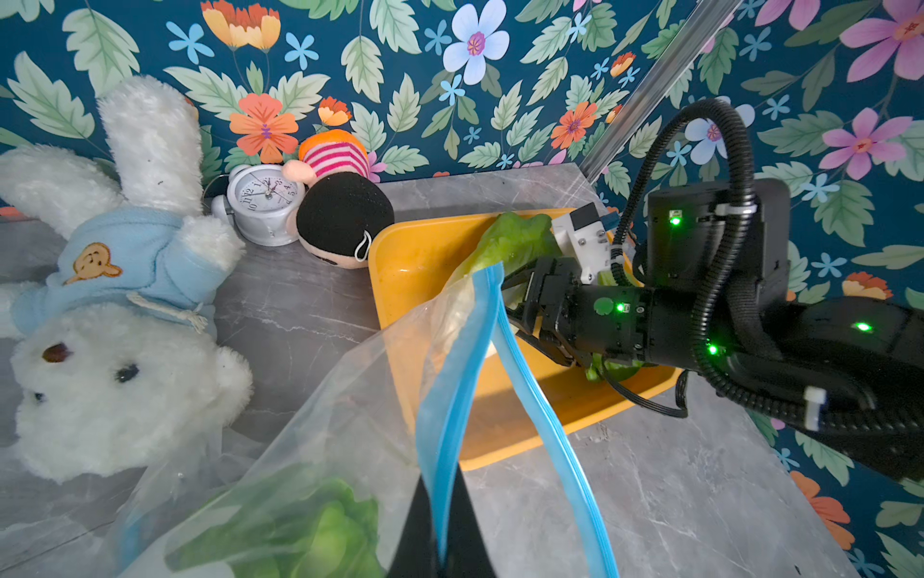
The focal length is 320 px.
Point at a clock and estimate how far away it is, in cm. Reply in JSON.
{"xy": [261, 197], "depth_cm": 36.3}
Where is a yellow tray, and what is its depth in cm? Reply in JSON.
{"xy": [418, 251], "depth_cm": 40.3}
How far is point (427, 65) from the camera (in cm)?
39.2
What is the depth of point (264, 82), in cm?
33.9
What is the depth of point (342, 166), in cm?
37.3
